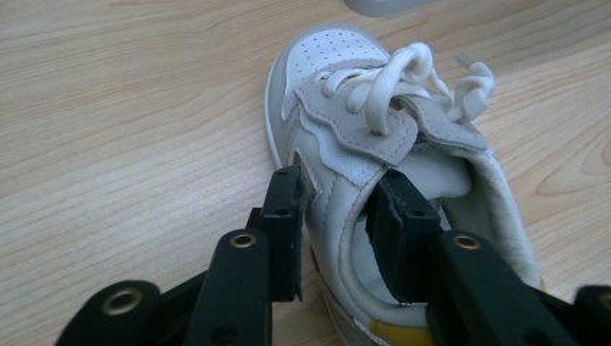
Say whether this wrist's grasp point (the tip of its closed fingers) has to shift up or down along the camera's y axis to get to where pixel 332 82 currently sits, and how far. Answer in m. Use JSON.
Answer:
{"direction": "up", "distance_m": 0.040}

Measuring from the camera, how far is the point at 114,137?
16.7 cm

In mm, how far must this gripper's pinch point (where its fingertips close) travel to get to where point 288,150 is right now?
27

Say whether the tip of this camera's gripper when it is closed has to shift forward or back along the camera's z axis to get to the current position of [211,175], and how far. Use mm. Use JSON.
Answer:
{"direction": "forward", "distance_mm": 46}

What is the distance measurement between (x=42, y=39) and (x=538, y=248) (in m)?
0.30

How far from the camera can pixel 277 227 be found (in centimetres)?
7.5

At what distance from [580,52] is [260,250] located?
249mm

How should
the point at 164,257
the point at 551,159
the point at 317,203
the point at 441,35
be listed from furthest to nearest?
1. the point at 441,35
2. the point at 551,159
3. the point at 164,257
4. the point at 317,203

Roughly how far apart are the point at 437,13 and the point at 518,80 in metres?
0.07

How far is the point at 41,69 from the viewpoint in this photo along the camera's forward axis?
0.18m

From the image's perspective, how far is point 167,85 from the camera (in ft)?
0.60

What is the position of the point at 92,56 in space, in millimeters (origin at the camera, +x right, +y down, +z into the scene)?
(-130, -71, 189)

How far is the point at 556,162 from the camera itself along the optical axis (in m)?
0.17

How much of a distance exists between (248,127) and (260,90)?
0.03 meters

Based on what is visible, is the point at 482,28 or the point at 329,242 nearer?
the point at 329,242

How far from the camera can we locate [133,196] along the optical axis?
0.15m

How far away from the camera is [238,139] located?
0.17m

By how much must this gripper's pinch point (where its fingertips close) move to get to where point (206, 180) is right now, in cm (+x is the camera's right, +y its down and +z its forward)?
(-6.0, -0.4, 4.5)

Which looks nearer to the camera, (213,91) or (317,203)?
(317,203)

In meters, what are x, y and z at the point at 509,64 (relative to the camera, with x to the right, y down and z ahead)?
(0.128, -0.069, 0.196)

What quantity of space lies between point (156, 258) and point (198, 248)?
0.02 metres

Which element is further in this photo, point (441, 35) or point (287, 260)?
point (441, 35)

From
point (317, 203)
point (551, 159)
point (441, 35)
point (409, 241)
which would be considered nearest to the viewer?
point (409, 241)

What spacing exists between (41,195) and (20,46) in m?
0.10

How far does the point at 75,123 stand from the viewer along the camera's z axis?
0.558 ft

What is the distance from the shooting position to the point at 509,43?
20.3cm

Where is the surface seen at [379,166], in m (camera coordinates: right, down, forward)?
(0.021, -0.002, 0.090)
